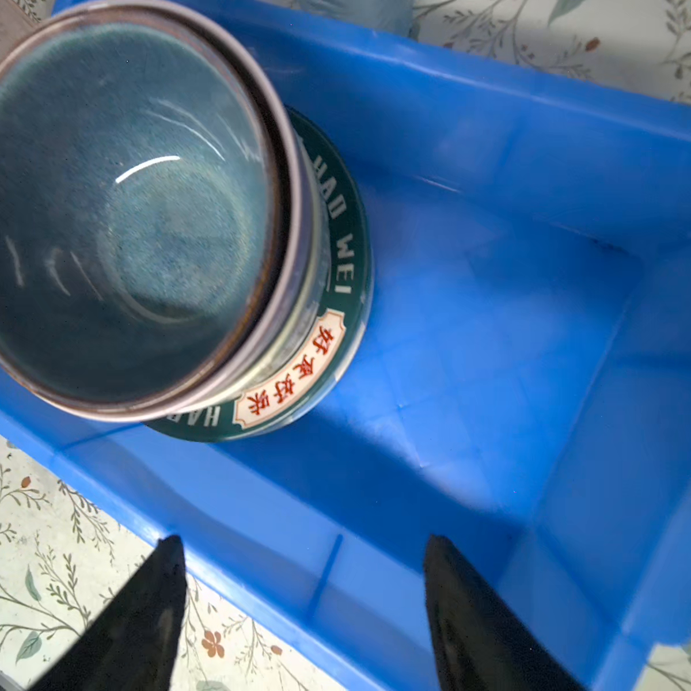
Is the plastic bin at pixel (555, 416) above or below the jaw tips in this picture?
above
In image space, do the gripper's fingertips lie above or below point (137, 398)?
below
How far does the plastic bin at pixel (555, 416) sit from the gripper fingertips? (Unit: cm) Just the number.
19.3
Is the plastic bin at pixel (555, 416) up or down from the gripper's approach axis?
down
